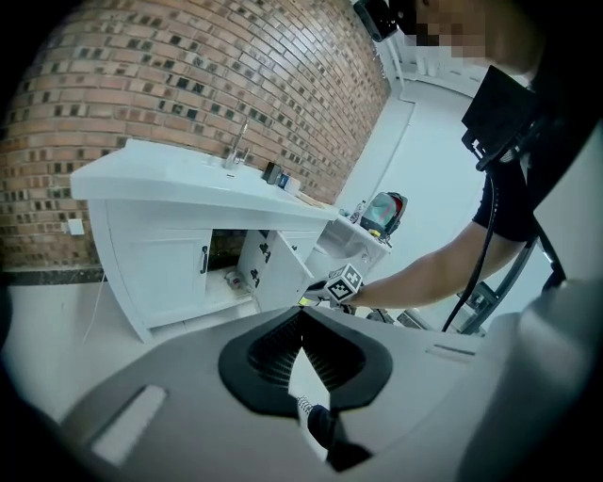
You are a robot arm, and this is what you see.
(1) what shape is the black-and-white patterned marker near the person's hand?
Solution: It's cube-like, with flat patterned faces.
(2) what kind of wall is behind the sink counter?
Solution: It's a brick wall in mixed brown and dark tones.
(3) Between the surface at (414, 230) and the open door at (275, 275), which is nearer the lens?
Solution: open door at (275, 275)
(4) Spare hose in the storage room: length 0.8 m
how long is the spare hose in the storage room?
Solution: 0.8 m
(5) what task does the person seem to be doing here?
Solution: opening or closing a cabinet door
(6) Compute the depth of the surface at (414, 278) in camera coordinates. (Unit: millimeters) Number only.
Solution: 292
